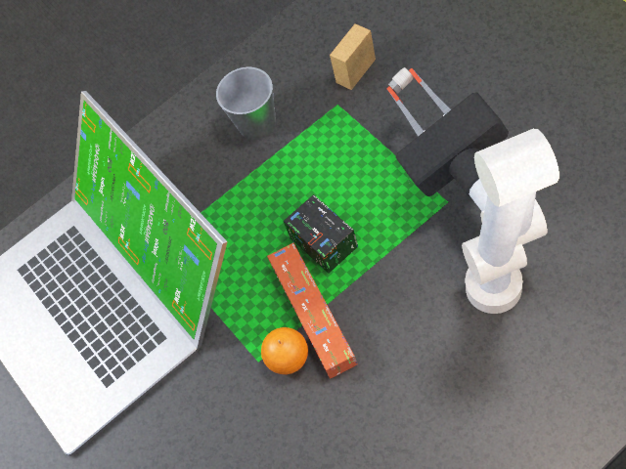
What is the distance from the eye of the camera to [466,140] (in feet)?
4.021

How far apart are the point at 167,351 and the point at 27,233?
1.110 feet

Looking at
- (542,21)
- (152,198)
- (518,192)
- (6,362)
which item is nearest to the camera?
(518,192)

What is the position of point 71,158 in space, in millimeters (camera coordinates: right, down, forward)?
(-644, -202, 2450)

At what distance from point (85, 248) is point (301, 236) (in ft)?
1.163

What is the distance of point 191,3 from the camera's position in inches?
103.85

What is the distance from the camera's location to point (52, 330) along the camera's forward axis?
137.4 cm

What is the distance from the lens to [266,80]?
1.438 metres

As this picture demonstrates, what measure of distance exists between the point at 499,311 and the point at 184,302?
1.451 ft

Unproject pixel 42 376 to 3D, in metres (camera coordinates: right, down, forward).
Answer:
(-0.395, 0.208, 1.341)

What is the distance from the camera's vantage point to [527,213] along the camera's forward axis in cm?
105.1

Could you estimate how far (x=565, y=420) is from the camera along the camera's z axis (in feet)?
3.931

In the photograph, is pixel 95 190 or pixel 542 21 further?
pixel 542 21

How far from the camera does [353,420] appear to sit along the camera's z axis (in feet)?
4.086

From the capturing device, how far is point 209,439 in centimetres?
126.7

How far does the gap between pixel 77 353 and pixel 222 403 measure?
23.5 centimetres

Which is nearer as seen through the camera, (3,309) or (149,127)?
(3,309)

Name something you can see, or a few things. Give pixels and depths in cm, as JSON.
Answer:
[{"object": "laptop", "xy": [106, 287], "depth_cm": 139.1}, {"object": "cup", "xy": [247, 97], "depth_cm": 149.0}]
